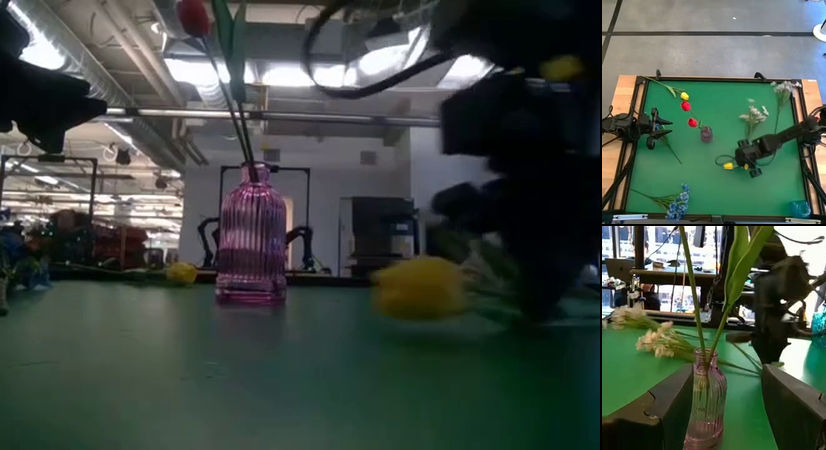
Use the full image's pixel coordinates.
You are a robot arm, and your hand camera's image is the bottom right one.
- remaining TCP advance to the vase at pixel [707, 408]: 0.111 m
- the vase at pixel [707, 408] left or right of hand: left
